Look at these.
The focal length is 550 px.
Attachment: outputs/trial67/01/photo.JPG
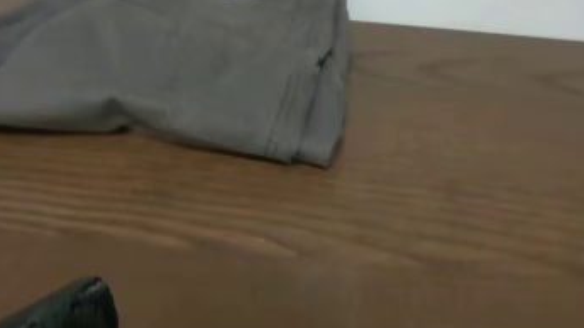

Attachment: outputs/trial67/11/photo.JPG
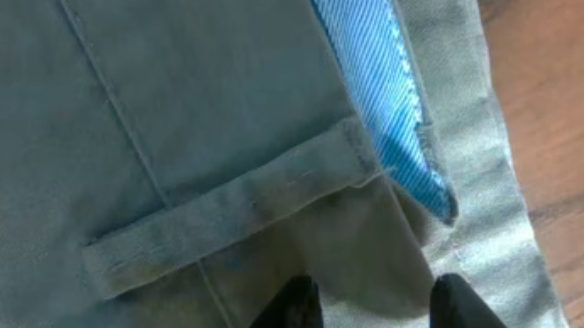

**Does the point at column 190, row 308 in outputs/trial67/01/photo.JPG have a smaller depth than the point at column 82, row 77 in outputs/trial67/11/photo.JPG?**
No

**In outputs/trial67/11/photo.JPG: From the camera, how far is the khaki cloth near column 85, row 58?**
Roughly 3.9 inches

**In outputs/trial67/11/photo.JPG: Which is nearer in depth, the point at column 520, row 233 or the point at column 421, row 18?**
The point at column 421, row 18

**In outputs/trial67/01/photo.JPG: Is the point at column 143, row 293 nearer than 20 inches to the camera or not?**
Yes

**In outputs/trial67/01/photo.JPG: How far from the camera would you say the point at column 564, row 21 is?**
Roughly 21.5 inches

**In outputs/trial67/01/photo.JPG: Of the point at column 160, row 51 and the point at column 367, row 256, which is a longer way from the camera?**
The point at column 160, row 51

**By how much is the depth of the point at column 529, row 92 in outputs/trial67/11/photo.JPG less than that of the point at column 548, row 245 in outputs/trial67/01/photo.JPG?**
8.0 inches

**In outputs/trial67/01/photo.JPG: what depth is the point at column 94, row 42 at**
Roughly 17.0 inches

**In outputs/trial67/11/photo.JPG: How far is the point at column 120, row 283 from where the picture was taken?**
Roughly 4.3 inches

